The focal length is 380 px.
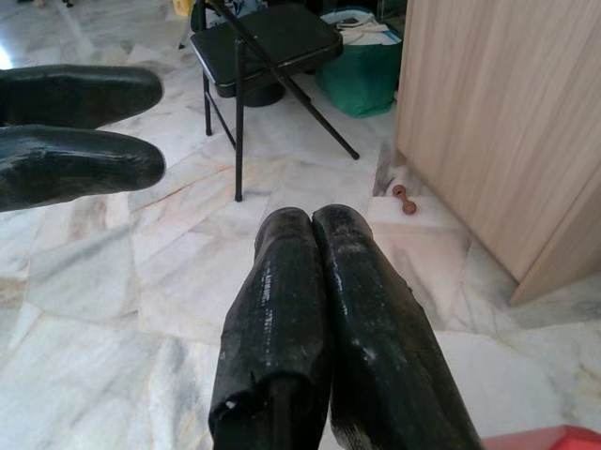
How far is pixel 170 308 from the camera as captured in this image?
100.1 cm

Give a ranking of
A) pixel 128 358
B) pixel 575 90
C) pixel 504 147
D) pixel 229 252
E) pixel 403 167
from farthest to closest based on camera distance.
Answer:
pixel 403 167 → pixel 229 252 → pixel 128 358 → pixel 504 147 → pixel 575 90

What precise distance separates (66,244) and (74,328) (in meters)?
0.330

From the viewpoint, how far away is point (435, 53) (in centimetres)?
84.7

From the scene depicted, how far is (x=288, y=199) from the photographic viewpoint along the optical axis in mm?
1208

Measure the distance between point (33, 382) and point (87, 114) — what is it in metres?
1.022

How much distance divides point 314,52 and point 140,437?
1029mm

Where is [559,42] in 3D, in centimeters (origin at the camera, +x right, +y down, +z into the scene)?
(38.9, -27.2, 56.2)

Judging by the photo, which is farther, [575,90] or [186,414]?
[186,414]

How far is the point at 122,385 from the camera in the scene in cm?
88.8

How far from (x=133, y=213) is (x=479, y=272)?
3.522ft

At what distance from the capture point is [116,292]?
3.474 ft

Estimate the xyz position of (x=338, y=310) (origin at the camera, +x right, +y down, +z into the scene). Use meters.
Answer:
(0.006, 0.014, 0.061)

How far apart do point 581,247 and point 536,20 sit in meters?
0.466

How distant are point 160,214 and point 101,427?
63.3cm

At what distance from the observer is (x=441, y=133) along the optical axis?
92.8cm

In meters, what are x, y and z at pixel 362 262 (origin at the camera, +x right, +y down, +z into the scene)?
(0.011, 0.007, 0.067)

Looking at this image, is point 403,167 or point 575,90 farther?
point 403,167

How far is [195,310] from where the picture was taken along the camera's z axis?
3.242 ft

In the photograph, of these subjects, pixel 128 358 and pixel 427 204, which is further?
pixel 427 204

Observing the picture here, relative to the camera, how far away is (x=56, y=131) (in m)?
0.130

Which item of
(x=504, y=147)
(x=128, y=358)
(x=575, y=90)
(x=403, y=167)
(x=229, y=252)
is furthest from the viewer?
(x=403, y=167)

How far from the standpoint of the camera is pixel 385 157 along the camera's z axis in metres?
1.281
